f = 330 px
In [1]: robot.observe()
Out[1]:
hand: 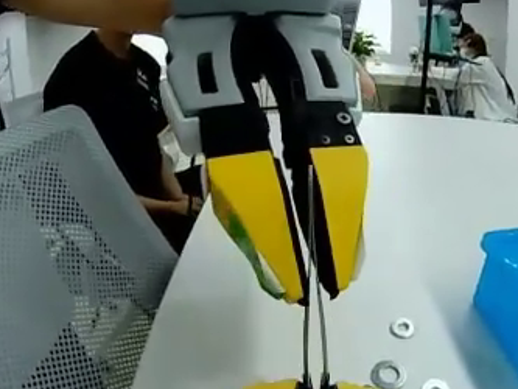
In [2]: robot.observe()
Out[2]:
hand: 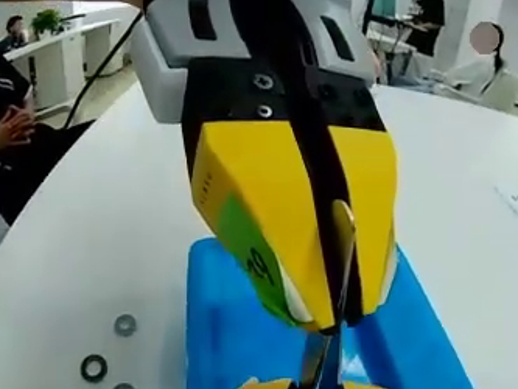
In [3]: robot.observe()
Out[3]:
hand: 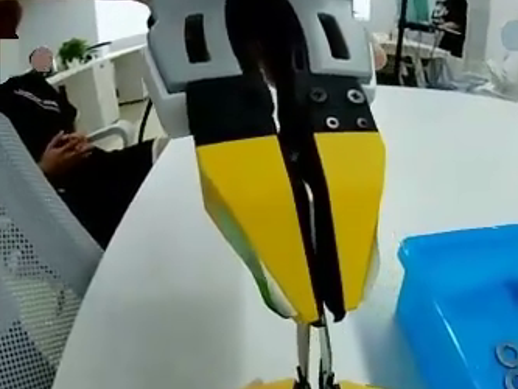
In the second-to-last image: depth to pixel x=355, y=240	0.070 m.
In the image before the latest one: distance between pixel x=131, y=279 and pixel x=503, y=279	0.310 m.
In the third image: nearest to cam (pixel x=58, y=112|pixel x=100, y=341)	Pixel x=100, y=341.
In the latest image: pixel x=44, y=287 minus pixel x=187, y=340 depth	0.036 m.
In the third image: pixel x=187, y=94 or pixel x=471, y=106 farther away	Pixel x=471, y=106.
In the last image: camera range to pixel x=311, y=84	0.094 m.
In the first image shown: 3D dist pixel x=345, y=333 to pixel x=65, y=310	0.187 m.
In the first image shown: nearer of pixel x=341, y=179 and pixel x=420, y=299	Pixel x=341, y=179.
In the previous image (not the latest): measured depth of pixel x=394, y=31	1.905 m.
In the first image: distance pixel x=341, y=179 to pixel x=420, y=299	0.144 m.
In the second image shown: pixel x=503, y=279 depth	0.224 m.
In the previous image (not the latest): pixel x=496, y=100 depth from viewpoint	3.064 m.
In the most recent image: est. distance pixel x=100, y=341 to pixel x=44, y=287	0.081 m.
